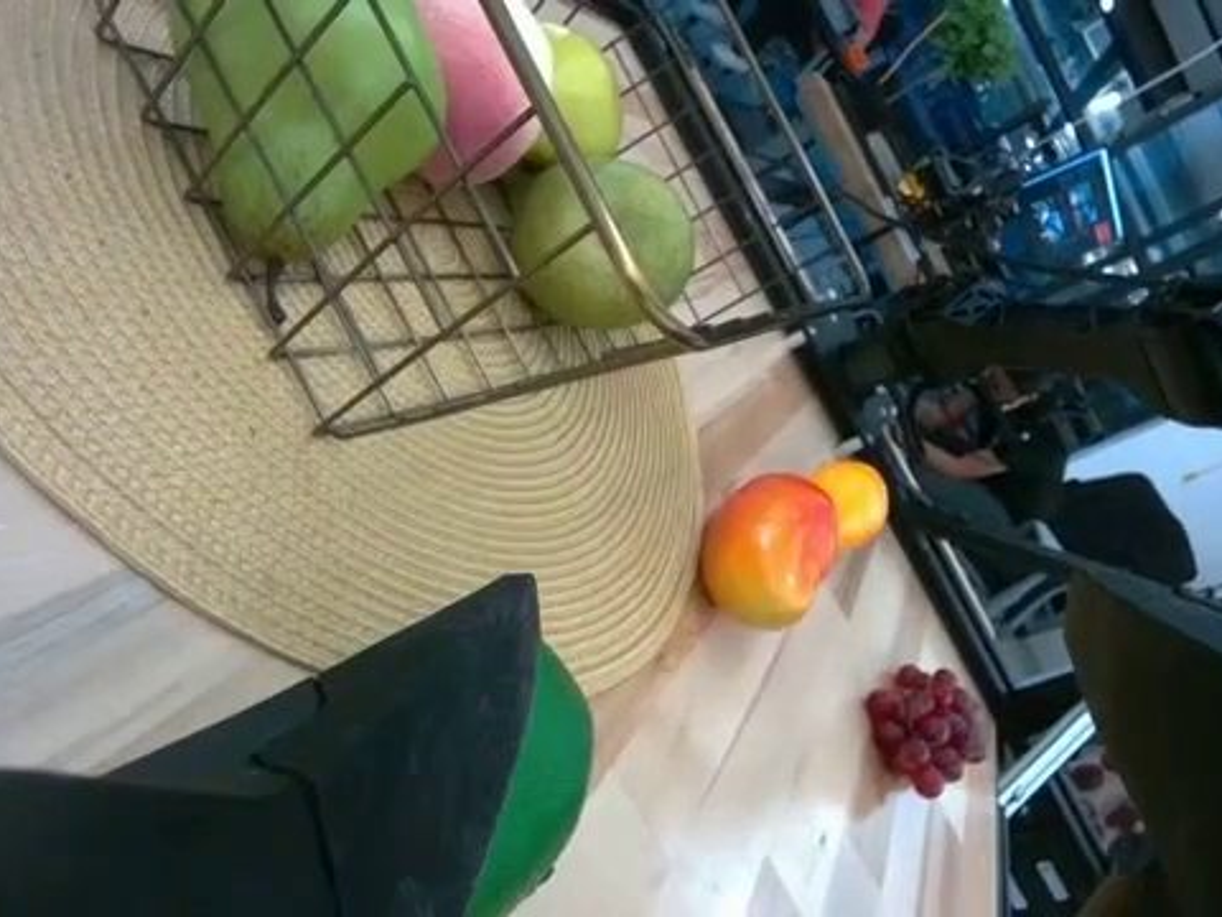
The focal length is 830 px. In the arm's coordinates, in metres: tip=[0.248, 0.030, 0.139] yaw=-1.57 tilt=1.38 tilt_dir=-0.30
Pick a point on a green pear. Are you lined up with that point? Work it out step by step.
Green pear: pixel (360, 72)
Where the gripper would land, going straight down: (139, 876)
Gap right in the image: about -0.080 m (as if seen from straight overhead; perspective puts the point's pixel right of the landing spot)
Gap up in the image: about 0.168 m
Image right, in the arm's axes = (cos(yaw), sin(yaw)) = (cos(-1.57), sin(-1.57)) = (0.001, -1.000)
Image up, in the arm's axes = (-sin(yaw), cos(yaw)) = (1.000, 0.001)
Move = gap right * image right + gap up * image up = -0.080 * (0.001, -1.000) + 0.168 * (1.000, 0.001) = (0.168, 0.080) m
Goal = tip + move = (0.248, 0.030) + (0.168, 0.080) = (0.416, 0.110) m
Distance to move = sqrt(0.168^2 + 0.080^2) = 0.186 m
Lined up (within 0.02 m)? 0.186 >= 0.02, so no
